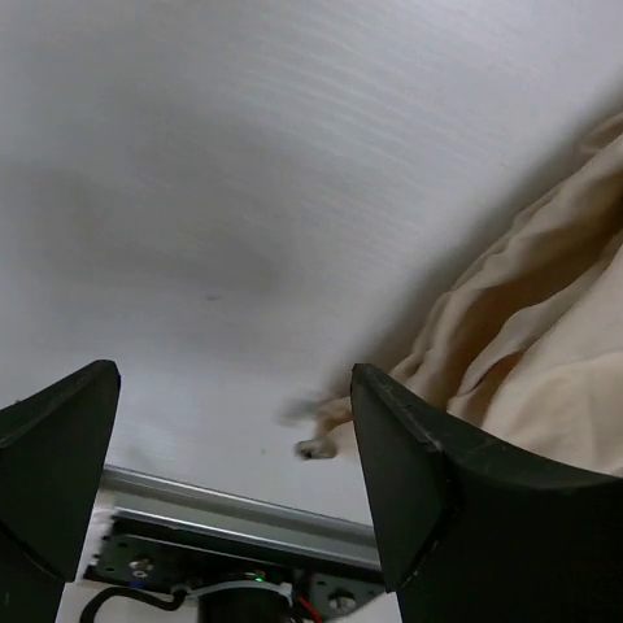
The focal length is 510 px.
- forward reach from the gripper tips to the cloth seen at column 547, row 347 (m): 0.03
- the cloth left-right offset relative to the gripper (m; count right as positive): 0.11
